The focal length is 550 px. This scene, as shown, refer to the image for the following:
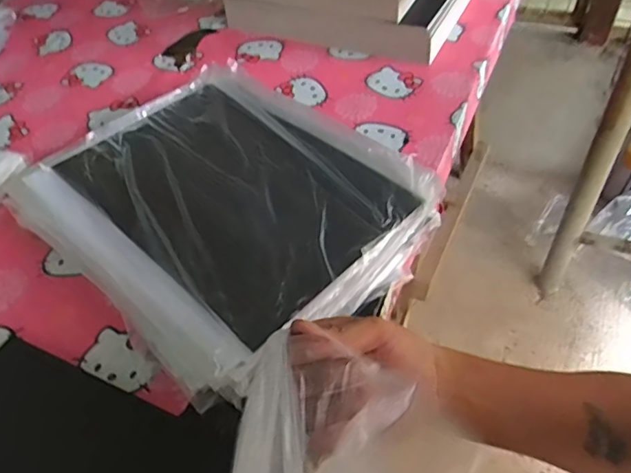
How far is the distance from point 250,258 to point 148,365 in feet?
0.47

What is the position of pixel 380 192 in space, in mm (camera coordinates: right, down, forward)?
(71, -48, 599)

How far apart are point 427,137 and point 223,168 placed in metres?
0.29

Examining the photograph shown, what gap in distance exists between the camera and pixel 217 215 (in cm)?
57.9

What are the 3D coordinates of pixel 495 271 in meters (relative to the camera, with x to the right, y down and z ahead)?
(0.580, 0.112, 1.790)

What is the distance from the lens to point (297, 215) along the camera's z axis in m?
0.58

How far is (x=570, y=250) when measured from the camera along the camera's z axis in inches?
66.28

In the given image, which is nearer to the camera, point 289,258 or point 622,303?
point 289,258

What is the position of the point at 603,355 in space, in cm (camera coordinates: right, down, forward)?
(82.2, 34.1, 159.8)

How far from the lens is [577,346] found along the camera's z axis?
5.302 ft

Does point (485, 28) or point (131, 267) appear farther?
point (485, 28)

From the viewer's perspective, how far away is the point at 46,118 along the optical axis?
0.84 metres

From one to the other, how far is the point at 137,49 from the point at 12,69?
0.743ft

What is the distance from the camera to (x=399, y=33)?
894 mm

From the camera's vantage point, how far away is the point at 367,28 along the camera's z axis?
3.070 ft

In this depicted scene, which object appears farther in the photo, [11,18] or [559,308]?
[559,308]

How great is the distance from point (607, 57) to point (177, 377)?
1.92 meters

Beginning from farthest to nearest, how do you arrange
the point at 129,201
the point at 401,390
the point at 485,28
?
1. the point at 485,28
2. the point at 129,201
3. the point at 401,390

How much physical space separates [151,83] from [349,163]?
0.44 meters

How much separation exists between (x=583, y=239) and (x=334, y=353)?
146.5cm

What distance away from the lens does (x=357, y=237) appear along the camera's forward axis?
1.819 feet

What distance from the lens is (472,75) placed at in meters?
0.88

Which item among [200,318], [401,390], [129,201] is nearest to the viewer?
[401,390]
